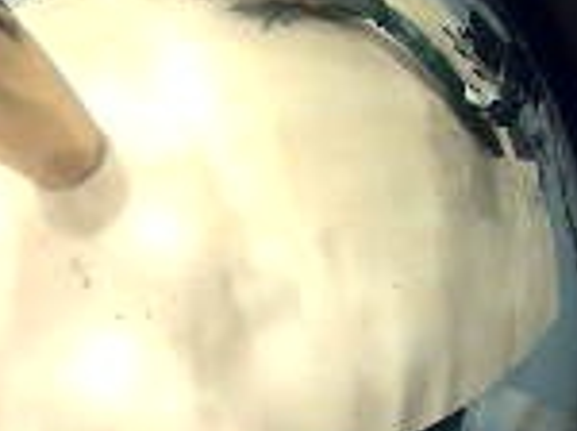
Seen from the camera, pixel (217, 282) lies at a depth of 29.6 cm.
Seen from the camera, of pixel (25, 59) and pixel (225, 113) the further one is pixel (225, 113).
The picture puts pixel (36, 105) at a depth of 15.6 cm.
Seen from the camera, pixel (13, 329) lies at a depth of 20.6 cm.
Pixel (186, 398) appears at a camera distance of 26.0 cm.
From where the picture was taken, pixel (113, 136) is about 30.0 cm away.
